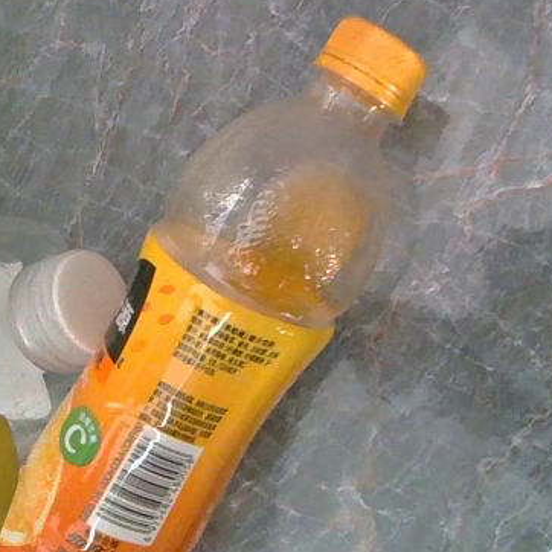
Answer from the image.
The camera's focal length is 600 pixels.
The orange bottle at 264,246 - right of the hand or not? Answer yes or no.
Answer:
no
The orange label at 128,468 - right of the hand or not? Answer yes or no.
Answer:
no
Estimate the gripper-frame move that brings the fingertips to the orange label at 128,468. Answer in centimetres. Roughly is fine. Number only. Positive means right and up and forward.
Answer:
(-5, -6, 5)
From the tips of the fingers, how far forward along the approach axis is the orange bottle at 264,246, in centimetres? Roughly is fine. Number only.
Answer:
7
